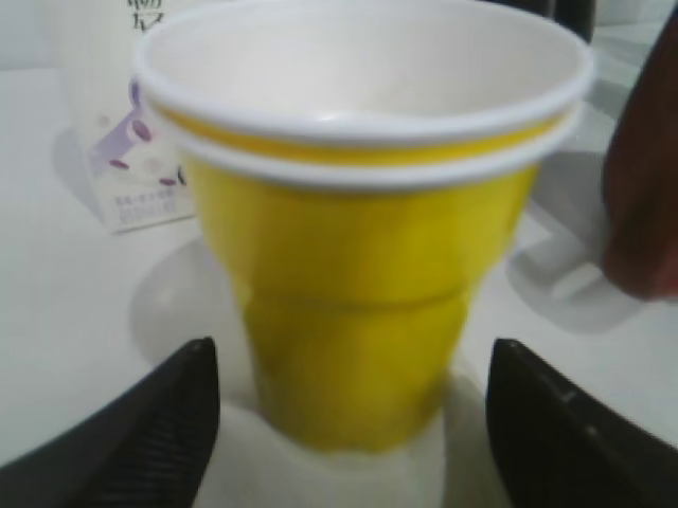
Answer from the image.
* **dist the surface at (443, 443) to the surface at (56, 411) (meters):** 0.09
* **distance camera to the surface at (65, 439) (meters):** 0.07
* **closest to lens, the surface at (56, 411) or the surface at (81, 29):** surface at (56, 411)
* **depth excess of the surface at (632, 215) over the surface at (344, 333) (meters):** 0.04
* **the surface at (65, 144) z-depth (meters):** 0.24
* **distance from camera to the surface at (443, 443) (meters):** 0.12
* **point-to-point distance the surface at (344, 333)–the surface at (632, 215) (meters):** 0.08
